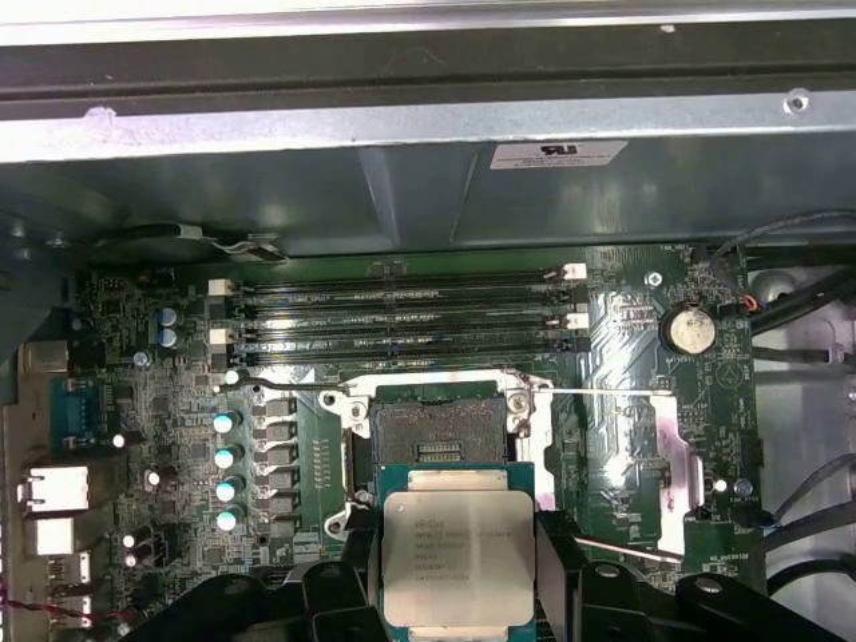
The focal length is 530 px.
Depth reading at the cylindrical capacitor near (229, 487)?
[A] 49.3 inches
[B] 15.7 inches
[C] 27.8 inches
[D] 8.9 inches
D

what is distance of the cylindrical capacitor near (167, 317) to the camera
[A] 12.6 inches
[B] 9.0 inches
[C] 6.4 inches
B

